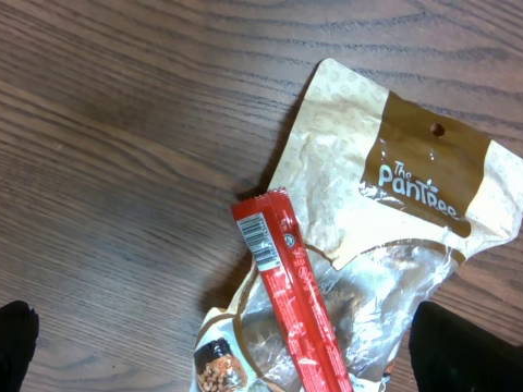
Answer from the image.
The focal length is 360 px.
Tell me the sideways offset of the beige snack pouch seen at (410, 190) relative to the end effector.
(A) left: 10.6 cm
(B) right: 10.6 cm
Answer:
(B)
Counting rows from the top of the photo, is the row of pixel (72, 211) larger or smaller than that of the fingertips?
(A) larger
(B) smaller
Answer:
(B)
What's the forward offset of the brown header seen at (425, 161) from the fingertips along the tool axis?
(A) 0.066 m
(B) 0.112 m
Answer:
(B)
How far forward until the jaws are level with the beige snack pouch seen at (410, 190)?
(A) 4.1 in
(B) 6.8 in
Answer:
(A)
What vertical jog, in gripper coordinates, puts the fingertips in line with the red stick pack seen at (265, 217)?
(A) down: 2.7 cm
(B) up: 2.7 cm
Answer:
(A)
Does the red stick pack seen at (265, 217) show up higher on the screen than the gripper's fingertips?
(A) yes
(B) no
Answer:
(A)
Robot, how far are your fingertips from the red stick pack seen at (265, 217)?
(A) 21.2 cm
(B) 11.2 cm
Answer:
(B)
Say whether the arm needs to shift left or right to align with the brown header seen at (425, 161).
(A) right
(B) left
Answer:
(A)
